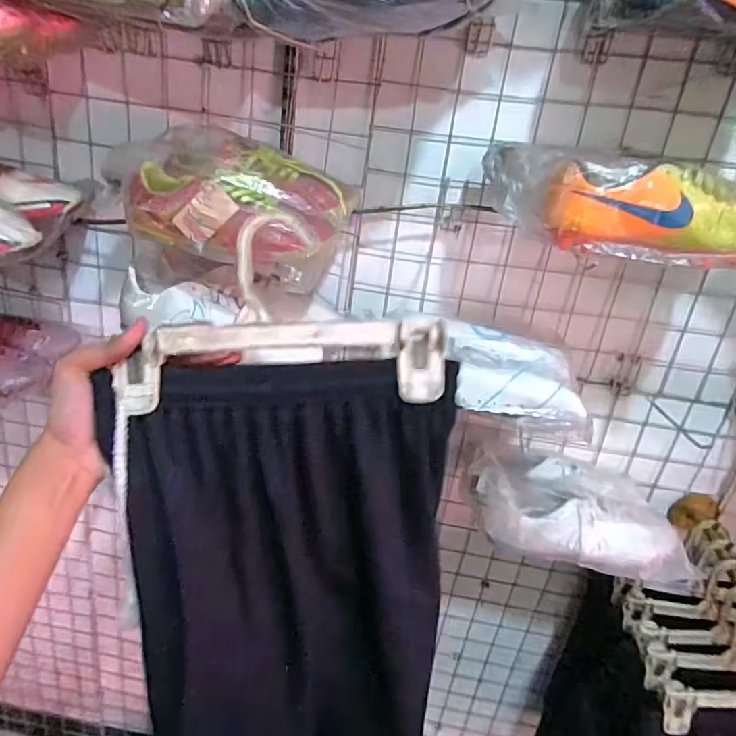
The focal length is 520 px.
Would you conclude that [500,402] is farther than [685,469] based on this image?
No

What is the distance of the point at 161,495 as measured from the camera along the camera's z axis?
37.0cm

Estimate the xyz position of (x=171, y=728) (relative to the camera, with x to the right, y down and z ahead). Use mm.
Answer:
(-147, 265, 403)

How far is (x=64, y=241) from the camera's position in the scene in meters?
0.731

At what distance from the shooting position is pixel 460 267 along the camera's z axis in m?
0.704

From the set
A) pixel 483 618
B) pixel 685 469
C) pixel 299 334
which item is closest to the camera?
pixel 299 334

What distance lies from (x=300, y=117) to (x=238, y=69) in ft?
0.320

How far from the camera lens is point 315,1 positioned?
421 mm

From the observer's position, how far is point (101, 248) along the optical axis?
73.5 centimetres

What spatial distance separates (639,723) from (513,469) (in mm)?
366

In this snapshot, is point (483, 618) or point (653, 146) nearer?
point (653, 146)

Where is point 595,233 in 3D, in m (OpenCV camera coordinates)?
(0.220, -0.133, 0.510)

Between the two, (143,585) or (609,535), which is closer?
(143,585)

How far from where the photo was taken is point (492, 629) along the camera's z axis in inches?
40.29

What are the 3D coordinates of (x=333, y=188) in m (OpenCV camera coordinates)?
(-0.041, -0.207, 0.574)

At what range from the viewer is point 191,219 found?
0.511m

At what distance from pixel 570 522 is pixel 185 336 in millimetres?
534

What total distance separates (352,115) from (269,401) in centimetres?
41.3

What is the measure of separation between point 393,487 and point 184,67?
0.562 metres

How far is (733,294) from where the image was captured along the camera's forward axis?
2.264 ft

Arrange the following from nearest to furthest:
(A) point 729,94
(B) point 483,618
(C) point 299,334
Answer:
1. (C) point 299,334
2. (A) point 729,94
3. (B) point 483,618

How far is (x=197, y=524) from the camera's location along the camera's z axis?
0.388m

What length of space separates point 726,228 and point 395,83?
1.249 ft
